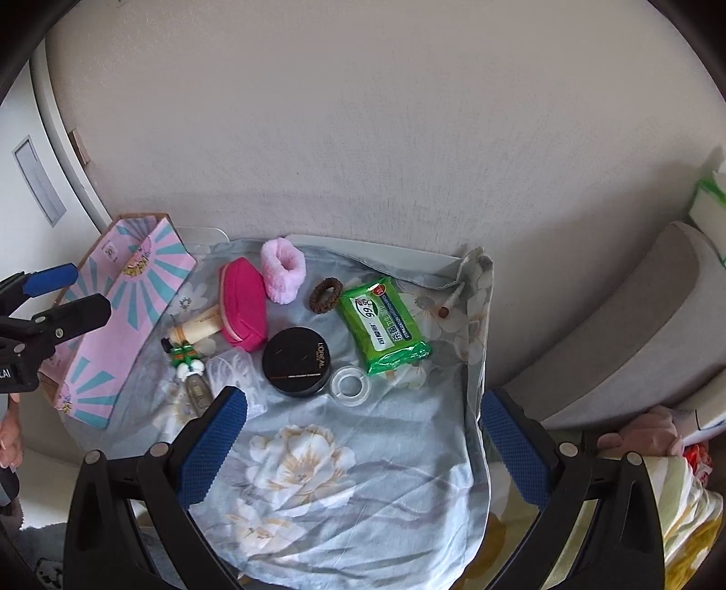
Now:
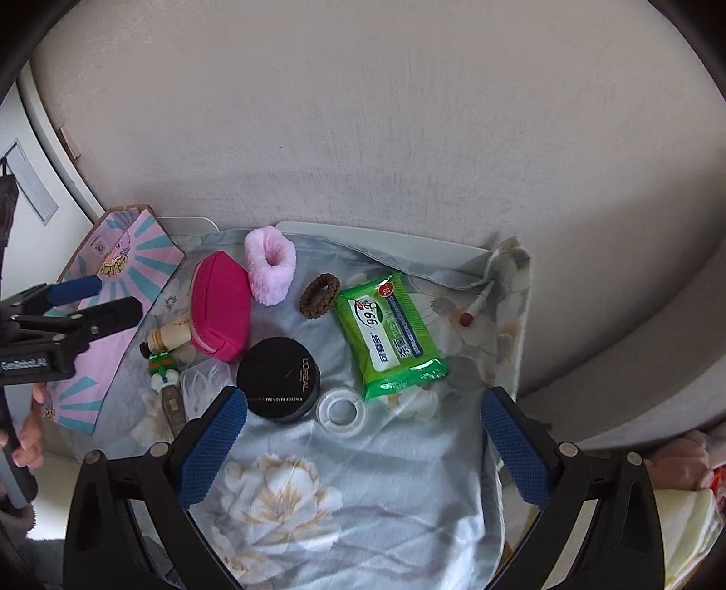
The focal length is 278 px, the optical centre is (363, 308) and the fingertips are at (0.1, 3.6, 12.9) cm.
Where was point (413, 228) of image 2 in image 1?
[400, 241]
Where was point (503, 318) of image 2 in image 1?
[473, 310]
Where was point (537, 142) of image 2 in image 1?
[497, 177]
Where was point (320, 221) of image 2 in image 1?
[323, 235]
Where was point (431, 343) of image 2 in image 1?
[417, 330]
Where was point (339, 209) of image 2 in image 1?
[341, 226]
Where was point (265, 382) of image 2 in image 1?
[286, 364]
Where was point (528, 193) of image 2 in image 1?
[491, 214]
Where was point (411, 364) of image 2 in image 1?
[402, 345]
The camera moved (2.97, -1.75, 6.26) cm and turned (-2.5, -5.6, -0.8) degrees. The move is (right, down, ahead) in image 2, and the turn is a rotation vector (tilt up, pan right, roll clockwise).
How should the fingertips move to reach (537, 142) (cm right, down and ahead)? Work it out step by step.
In image 1: (497, 177)
Lens distortion: too large to triangulate
Depth ≈ 13.4 cm
Right of the camera ≈ 11.6 cm
Down from the camera ≈ -11.1 cm
From the fingertips = (right, down, depth) - fingertips = (11.6, -11.1, 13.4) - (0.1, 3.6, 12.9) = (11.5, -14.7, 0.5) cm
Between the fingers? no
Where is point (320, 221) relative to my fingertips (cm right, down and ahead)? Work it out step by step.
In image 1: (323, 235)
Lens distortion: small
Without the rotation = (323, 235) rotated by (2.5, 5.6, 0.8) degrees = (351, 222)
Disparity in x = 351 - 320 = 31 px
Pixels from centre = 351 - 363 = -12 px
Depth = (focal length · move right - pixels from centre · move ahead) / disparity = (278 · 2.97 - (-12) · 6.26) / 31 = (825.66 - (-75.12)) / 31 = 900.78 / 31 = 29.1 cm
Right of the camera ≈ -4.7 cm
Down from the camera ≈ -9.5 cm
From the fingertips = (right, down, depth) - fingertips = (-4.7, -9.5, 29.1) - (0.1, 3.6, 12.9) = (-4.8, -13.1, 16.2) cm
Between the fingers? no
